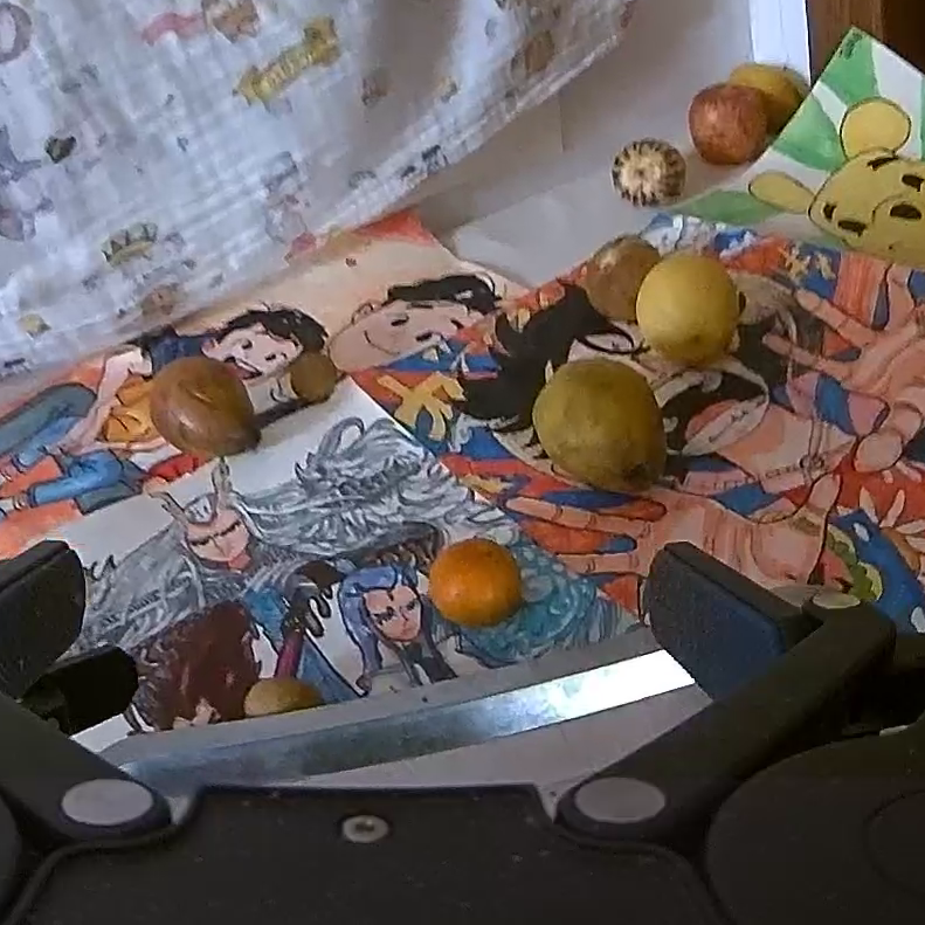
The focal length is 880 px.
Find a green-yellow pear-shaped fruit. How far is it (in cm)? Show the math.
Location: (599, 418)
Edges: (599, 358), (599, 488)
Size in pixels = 488 - 358 = 130 px
Actual size ≈ 5.7 cm
Depth = focal length * actual size / size in pixels = 880 * 5.7 / 130 = 38.6 cm
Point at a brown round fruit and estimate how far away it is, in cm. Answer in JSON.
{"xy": [729, 116], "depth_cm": 61.0}
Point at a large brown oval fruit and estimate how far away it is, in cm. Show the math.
Location: (195, 397)
Edges: (187, 357), (213, 457)
Size in pixels = sqrt((213 - 187)^2 + (457 - 357)^2) = 103 px
Actual size ≈ 5.4 cm
Depth = focal length * actual size / size in pixels = 880 * 5.4 / 103 = 46.1 cm
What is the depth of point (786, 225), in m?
0.530
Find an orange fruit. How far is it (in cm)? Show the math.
Location: (475, 586)
Edges: (430, 587), (520, 578)
Size in pixels = sqrt((520 - 430)^2 + (587 - 578)^2) = 90 px
Actual size ≈ 3.6 cm
Depth = focal length * actual size / size in pixels = 880 * 3.6 / 90 = 35.2 cm
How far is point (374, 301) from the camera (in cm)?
57.2
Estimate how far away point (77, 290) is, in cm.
50.5
